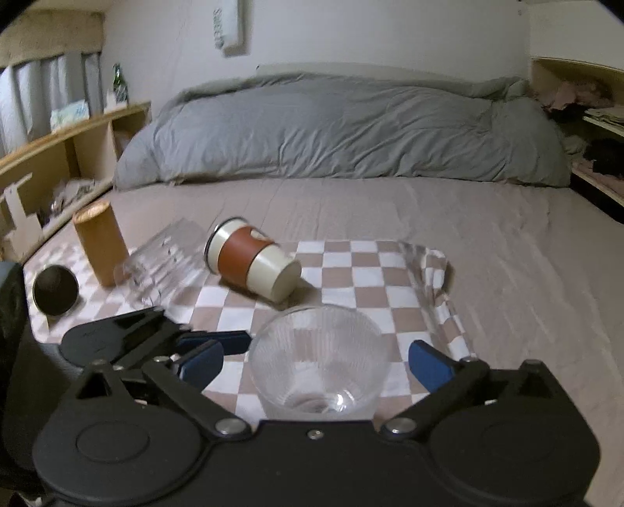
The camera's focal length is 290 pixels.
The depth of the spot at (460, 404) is 6.6 centimetres.
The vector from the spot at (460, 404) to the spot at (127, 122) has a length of 156.8 centimetres.
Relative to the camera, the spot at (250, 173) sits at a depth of 90.0 centimetres.
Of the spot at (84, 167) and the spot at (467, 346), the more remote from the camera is the spot at (84, 167).
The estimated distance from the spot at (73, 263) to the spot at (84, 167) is 85.0 centimetres.
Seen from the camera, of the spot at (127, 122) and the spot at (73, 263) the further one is the spot at (127, 122).
